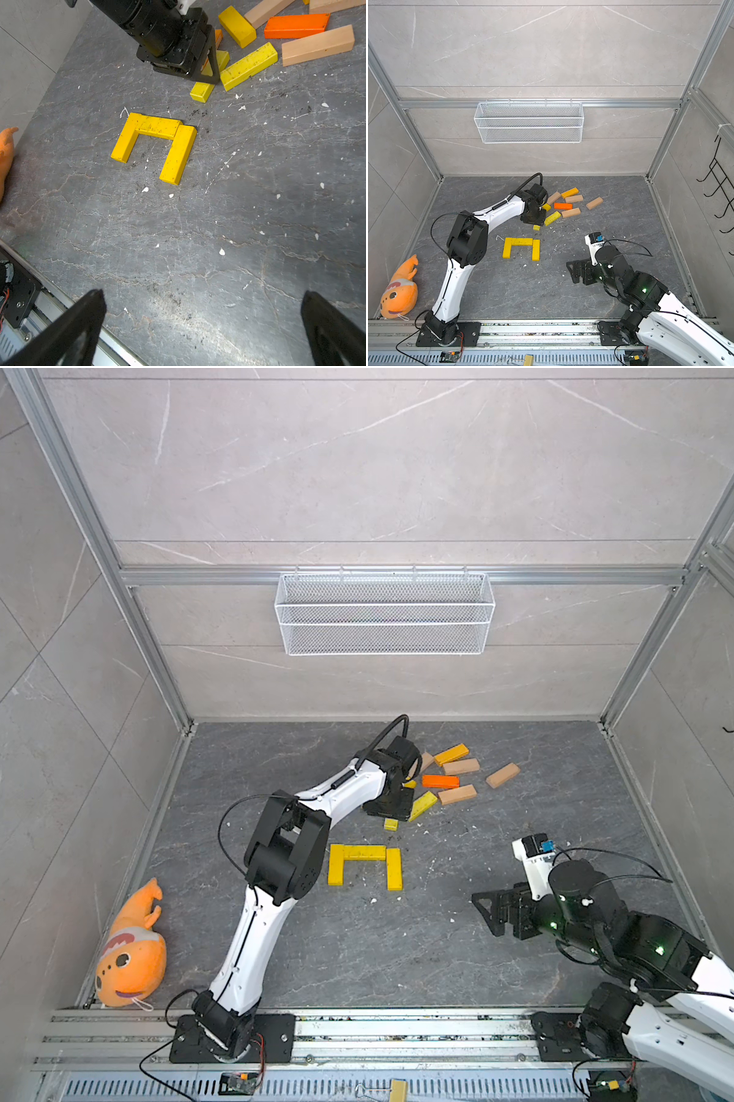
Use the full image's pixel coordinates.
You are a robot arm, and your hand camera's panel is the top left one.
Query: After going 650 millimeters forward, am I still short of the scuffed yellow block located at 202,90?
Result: nope
